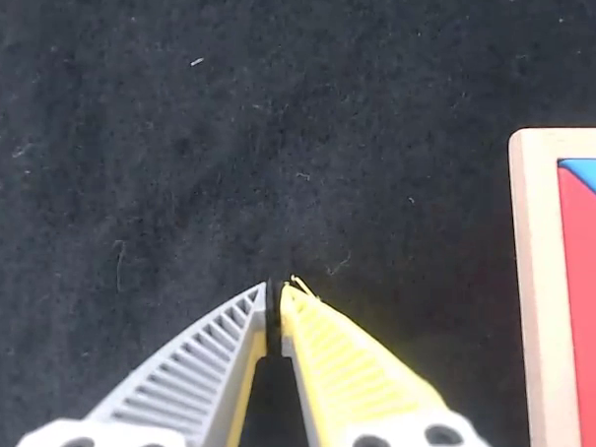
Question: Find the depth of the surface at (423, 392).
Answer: roughly 8.4 cm

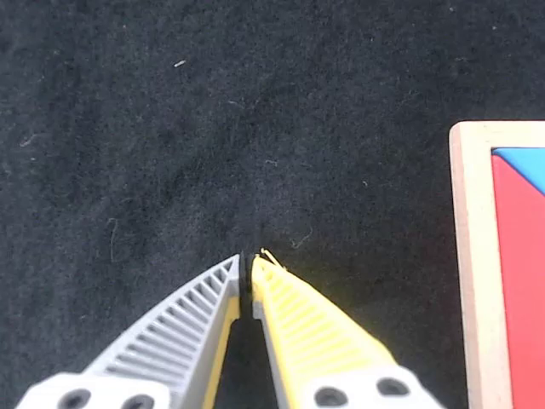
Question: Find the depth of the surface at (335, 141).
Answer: roughly 14.1 cm

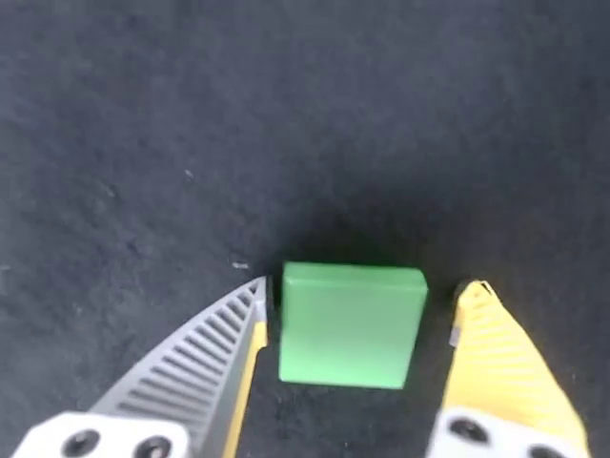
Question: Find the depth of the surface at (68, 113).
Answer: roughly 8.9 cm

